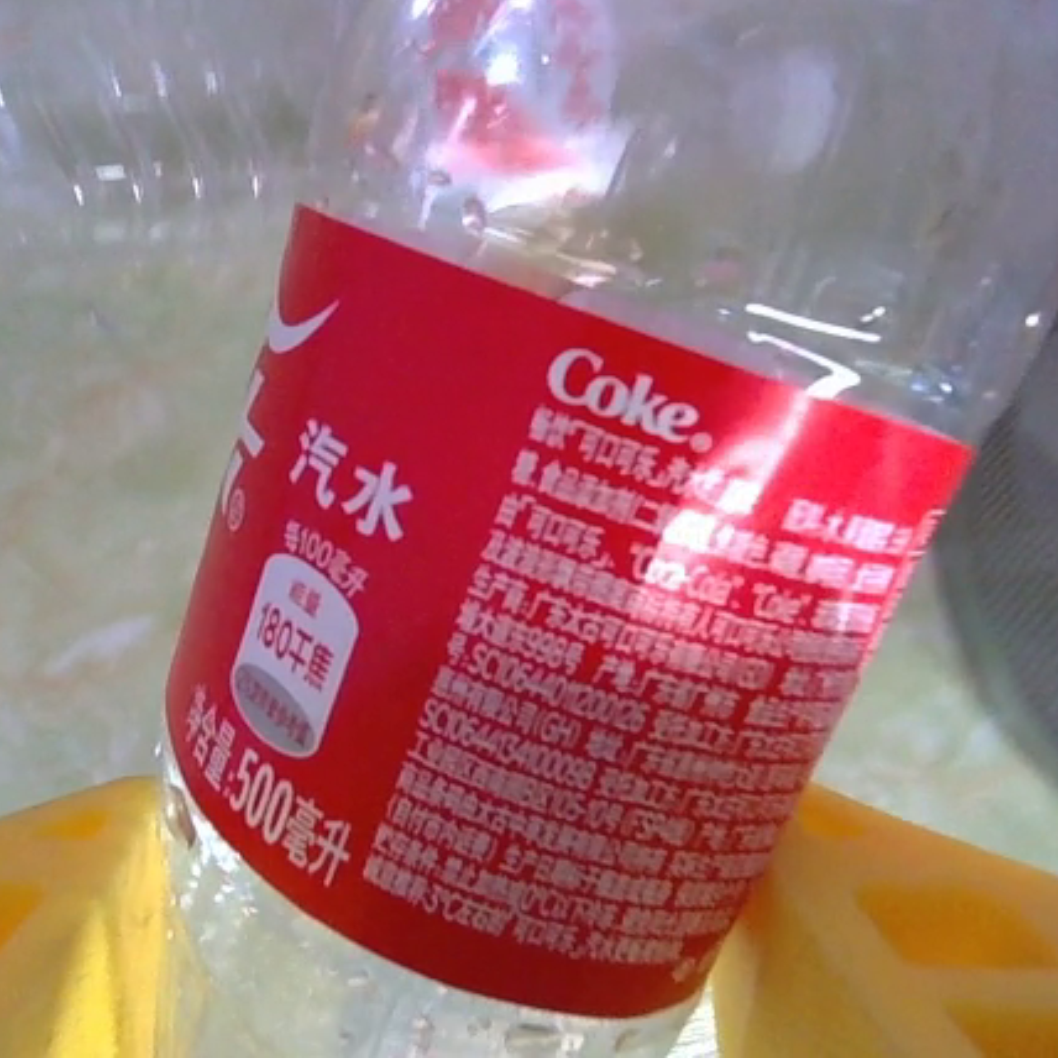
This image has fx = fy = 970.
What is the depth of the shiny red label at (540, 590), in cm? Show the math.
Physical span ≈ 4.5 cm
Edges: (405, 965), (633, 333)
Span in the image = √((633 − 405)² + (965 − 333)²) = 672 px
Distance from the camera = focal length × physical span / span in the image = 970 × 4.5 / 672 = 6.5 cm
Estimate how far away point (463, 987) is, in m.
0.067
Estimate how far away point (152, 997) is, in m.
0.083
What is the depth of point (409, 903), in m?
0.066
